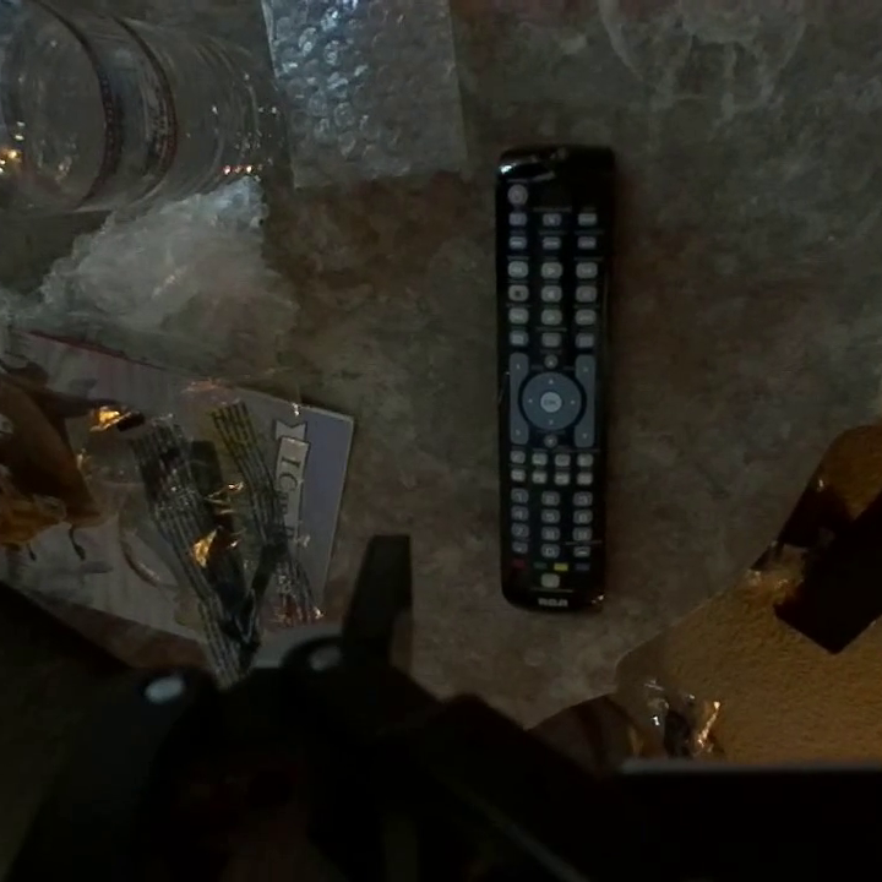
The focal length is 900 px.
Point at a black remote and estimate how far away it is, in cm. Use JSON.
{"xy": [557, 179], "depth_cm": 35.5}
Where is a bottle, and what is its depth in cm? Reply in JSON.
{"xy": [39, 112], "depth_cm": 26.0}
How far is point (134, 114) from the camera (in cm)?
28.6
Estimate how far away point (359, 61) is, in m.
0.375
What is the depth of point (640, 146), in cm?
36.7
